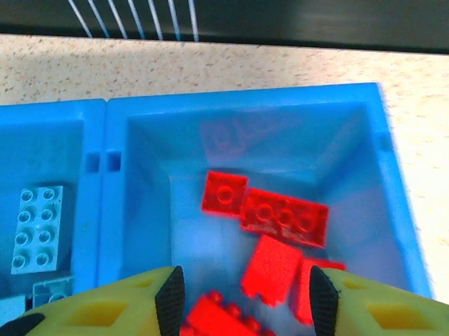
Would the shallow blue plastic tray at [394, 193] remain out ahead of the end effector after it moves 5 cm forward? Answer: Yep
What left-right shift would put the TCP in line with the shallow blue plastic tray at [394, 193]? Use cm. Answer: 7 cm to the right
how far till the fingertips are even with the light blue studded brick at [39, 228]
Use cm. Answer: 12 cm
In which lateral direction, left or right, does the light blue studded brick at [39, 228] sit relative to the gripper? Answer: Left
